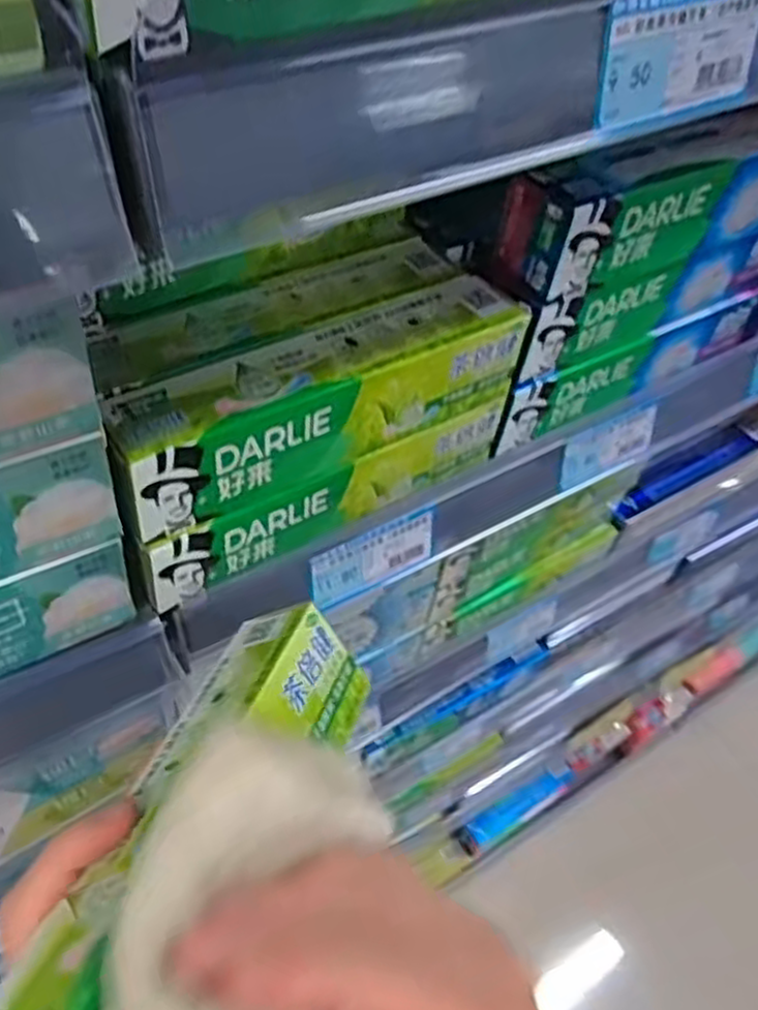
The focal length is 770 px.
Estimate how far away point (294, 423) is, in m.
0.321
